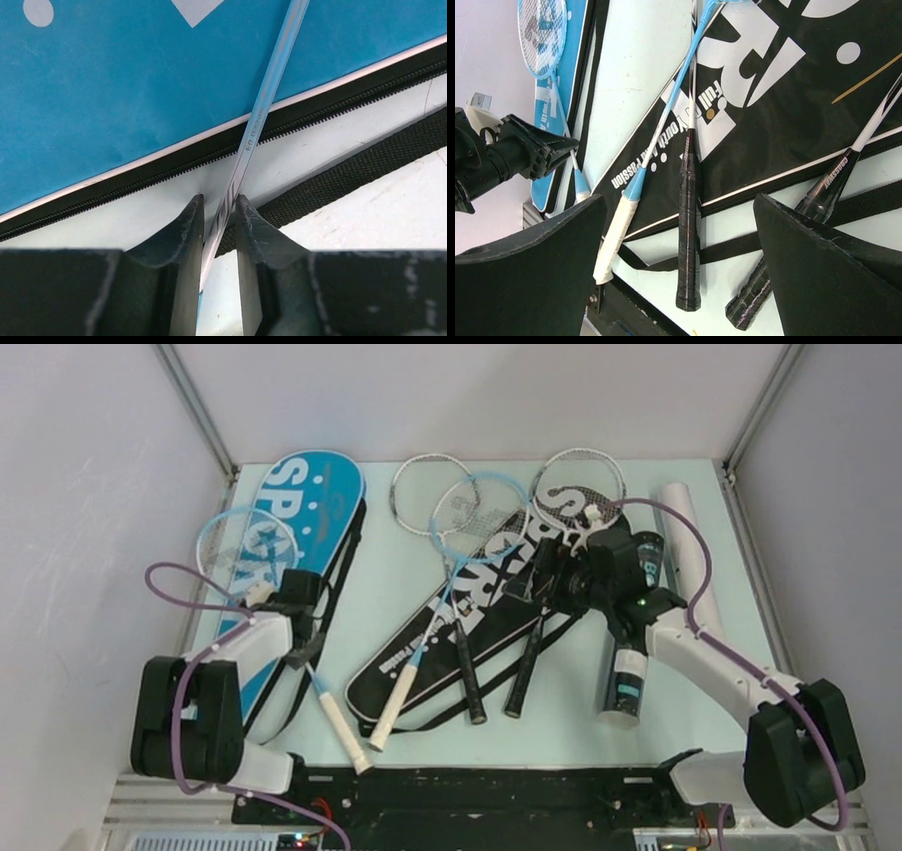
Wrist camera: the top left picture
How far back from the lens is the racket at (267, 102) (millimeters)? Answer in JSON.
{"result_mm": 123}
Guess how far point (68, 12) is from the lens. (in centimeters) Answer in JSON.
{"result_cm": 11.2}
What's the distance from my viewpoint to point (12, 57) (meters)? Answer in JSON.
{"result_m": 0.115}
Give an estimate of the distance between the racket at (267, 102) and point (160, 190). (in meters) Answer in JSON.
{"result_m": 0.070}
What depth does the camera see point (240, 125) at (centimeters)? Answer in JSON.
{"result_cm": 13.2}
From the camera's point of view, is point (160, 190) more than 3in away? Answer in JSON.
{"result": true}
